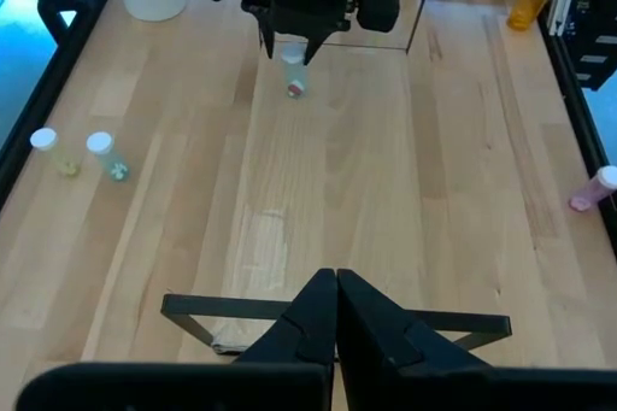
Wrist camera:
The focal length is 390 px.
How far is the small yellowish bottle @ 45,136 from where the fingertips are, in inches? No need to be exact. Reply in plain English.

The small yellowish bottle @ 45,136 is located 17 inches from the end effector's fingertips.

